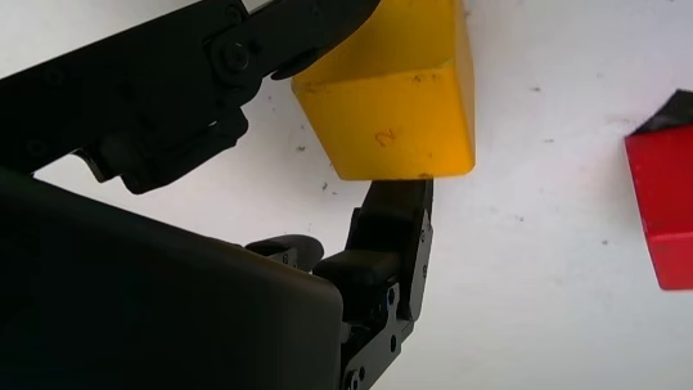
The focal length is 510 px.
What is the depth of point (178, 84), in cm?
8.6
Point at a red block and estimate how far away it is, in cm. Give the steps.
Location: (664, 158)
Edge pixels: (662, 130), (662, 288)
Span in pixels = 288 - 130 = 158 px
Real span ≈ 6.1 cm
Depth = focal length · real span / span in pixels = 510 · 6.1 / 158 = 19.7 cm
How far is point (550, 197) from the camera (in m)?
0.242
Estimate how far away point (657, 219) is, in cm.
17.4
